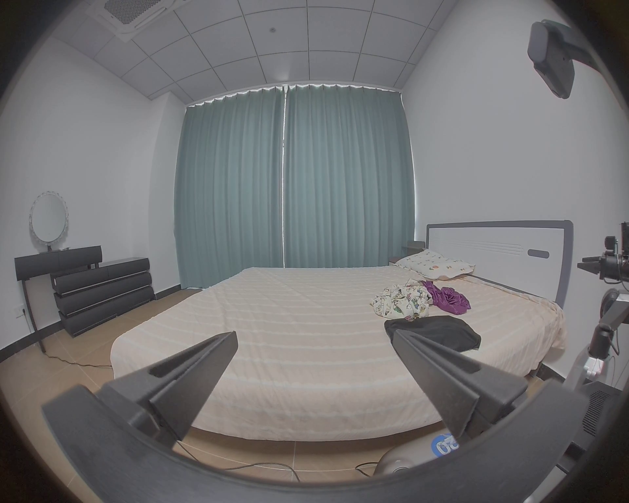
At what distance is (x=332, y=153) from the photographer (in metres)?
1.904

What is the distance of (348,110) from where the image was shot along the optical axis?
183.0cm

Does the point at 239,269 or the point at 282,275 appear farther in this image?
the point at 239,269

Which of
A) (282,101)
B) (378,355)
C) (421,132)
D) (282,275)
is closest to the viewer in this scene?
(378,355)

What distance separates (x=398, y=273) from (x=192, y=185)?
2.682 m

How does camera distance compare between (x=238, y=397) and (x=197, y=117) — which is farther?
(x=197, y=117)

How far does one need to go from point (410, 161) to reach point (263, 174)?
1.900 metres

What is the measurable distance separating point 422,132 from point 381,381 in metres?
2.401

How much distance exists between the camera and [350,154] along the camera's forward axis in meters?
1.903

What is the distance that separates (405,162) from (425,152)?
1.084ft

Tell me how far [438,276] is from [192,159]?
3113 millimetres

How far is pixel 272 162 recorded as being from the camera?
191.7 cm

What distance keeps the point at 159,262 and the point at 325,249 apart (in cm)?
218.0

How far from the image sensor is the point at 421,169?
172.1cm

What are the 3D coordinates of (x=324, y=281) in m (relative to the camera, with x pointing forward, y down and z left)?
(1.239, 0.218, -0.090)

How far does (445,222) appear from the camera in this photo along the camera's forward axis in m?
1.405

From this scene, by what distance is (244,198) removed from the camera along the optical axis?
1971 millimetres

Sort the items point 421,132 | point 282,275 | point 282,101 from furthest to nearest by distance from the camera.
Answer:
point 282,101 > point 421,132 > point 282,275

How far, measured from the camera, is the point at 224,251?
205.4 cm

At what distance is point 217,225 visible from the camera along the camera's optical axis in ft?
6.601

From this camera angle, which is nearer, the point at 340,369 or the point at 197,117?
the point at 340,369

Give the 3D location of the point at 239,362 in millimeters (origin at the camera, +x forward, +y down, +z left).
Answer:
(404, 312, 204)

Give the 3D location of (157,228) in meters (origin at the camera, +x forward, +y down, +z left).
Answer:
(1.707, -0.298, 1.996)
